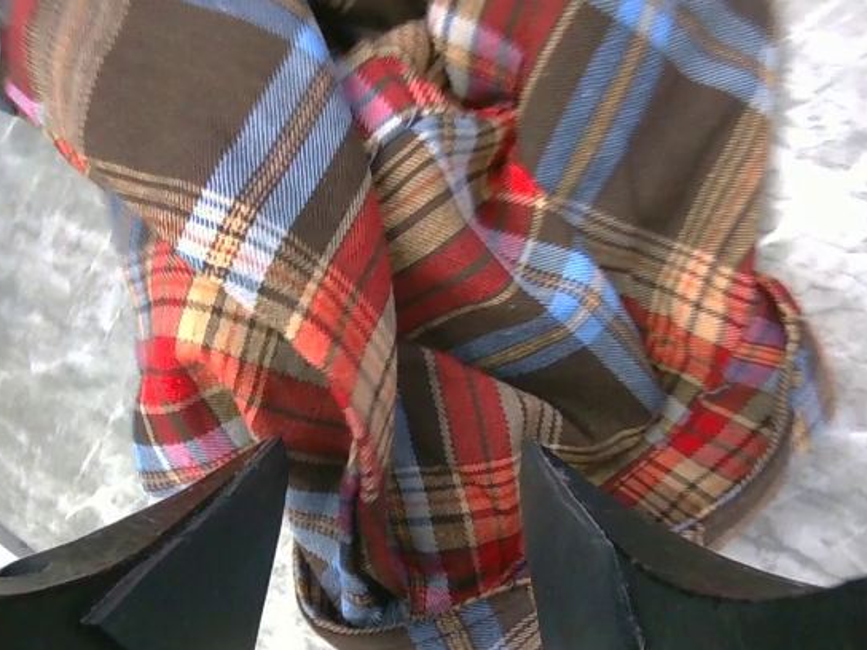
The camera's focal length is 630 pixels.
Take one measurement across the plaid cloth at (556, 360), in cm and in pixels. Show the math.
True size ≈ 18.8 cm
Edge pixels: (139, 360), (819, 360)
Size in pixels = 819 − 139 = 680 px
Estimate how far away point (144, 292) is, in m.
0.147
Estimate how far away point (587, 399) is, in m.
0.188
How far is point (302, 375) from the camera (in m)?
0.148
